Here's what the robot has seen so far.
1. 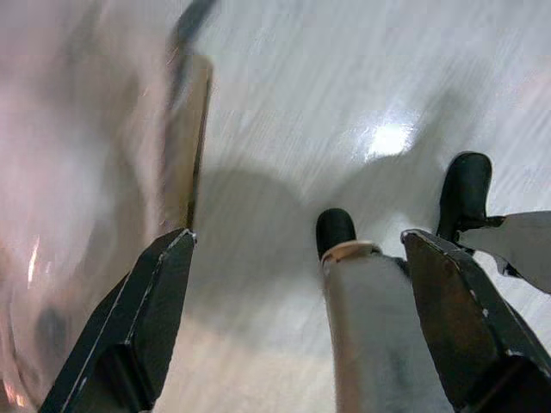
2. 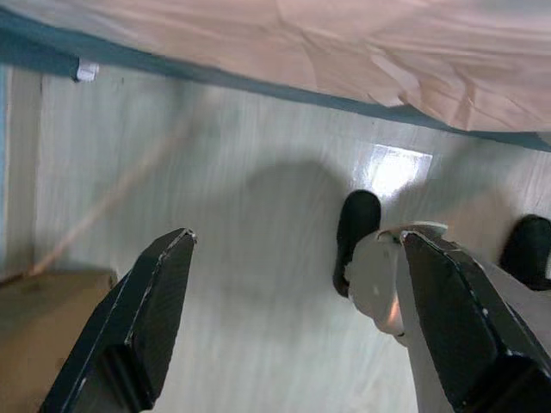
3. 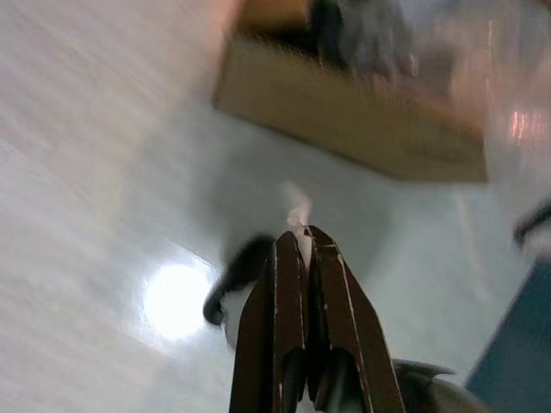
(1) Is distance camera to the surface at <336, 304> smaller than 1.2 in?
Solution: No.
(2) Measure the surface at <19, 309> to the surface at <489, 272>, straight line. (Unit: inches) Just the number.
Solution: 38.8
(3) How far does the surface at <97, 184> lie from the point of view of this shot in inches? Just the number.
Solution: 22.2
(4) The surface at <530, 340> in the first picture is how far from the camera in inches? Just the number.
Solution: 2.7
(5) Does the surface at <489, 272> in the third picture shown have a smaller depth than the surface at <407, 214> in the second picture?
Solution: No.
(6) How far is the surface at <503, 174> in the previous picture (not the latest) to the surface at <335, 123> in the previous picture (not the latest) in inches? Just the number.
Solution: 11.7
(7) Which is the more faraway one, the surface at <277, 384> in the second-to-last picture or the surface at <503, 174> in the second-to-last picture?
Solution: surface at <277, 384> in the second-to-last picture
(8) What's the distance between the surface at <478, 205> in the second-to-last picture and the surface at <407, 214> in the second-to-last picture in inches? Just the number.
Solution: 4.8
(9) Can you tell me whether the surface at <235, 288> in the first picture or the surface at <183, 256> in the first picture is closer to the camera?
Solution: surface at <183, 256> in the first picture
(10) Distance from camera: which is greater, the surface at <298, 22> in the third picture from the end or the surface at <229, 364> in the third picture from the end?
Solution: surface at <229, 364> in the third picture from the end
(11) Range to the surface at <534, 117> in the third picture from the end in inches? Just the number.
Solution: 22.1
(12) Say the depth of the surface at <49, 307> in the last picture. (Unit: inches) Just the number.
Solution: 22.1
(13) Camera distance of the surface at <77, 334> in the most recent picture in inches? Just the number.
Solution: 22.8
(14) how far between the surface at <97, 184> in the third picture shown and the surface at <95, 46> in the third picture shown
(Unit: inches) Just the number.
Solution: 8.5
